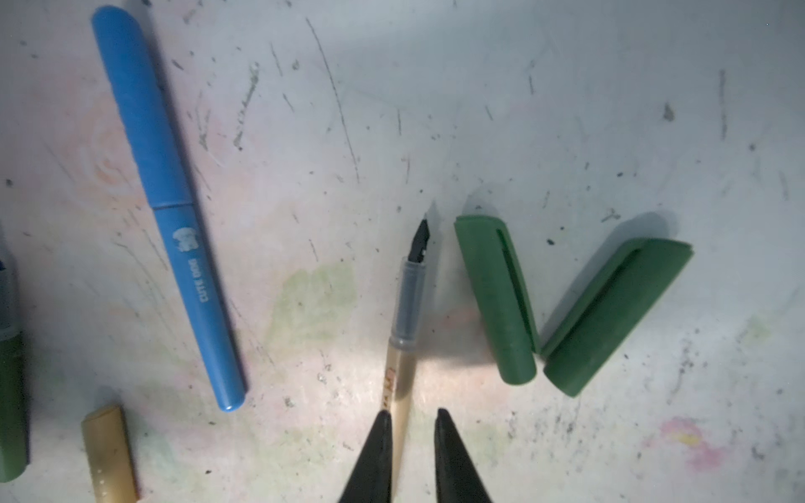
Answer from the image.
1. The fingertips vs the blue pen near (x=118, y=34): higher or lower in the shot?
lower
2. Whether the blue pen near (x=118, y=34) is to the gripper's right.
no
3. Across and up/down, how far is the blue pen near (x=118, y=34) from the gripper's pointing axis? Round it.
left by 9 cm, up by 11 cm
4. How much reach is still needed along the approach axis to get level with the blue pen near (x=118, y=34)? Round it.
5 cm
